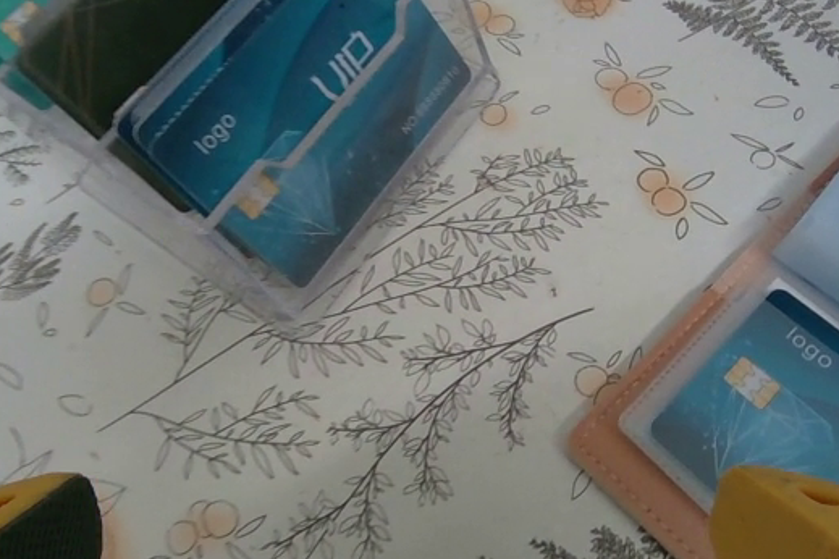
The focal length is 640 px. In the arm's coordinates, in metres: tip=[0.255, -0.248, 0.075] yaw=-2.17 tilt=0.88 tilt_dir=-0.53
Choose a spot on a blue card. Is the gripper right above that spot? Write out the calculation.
Blue card: pixel (792, 398)
Where the gripper would land: (430, 525)
Offset right in the picture ≈ 0.088 m
Offset up in the picture ≈ 0.027 m
Picture right, in the arm's axes = (cos(yaw), sin(yaw)) = (cos(-2.17), sin(-2.17)) = (-0.564, -0.826)
Picture up, in the arm's axes = (-sin(yaw), cos(yaw)) = (0.826, -0.564)
Move = offset right · picture right + offset up · picture up = 0.088 · (-0.564, -0.826) + 0.027 · (0.826, -0.564) = (-0.027, -0.088) m
New position = tip + move = (0.255, -0.248) + (-0.027, -0.088) = (0.228, -0.336) m
Length of the move = √((-0.027)² + (-0.088)²) = 0.092 m
Lined up (within 0.02 m)? 0.092 ≥ 0.02, so no
